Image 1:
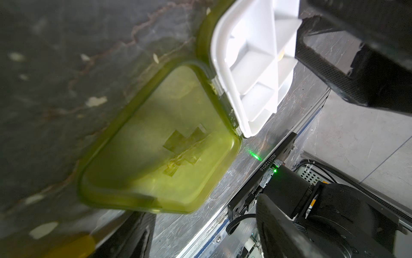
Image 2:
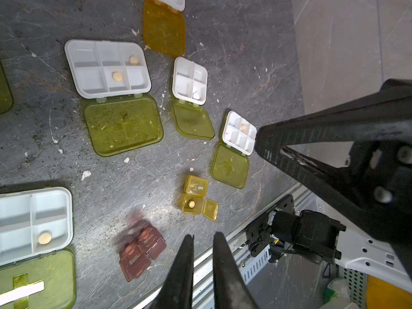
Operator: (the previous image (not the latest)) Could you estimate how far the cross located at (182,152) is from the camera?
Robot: Maybe 3.7 inches.
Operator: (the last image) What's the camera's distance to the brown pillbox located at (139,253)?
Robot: Close to 8.8 inches.
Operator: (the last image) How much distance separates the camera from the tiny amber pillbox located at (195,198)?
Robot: About 11.6 inches from the camera.
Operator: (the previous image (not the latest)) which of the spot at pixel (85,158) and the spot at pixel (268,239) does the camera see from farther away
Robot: the spot at pixel (268,239)
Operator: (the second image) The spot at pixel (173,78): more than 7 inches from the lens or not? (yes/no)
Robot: Yes
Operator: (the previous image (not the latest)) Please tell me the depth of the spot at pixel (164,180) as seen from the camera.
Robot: Around 3.7 inches.
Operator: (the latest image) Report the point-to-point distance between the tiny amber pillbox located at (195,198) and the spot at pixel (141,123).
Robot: Roughly 5.7 inches.
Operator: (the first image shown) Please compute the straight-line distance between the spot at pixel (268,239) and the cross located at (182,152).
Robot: Around 2.6 inches, point to point.
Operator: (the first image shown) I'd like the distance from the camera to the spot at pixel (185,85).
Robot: Maybe 2.9 inches.
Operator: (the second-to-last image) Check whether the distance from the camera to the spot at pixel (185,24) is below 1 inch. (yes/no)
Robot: No
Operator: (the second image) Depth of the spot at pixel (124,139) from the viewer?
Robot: Approximately 9.7 inches.
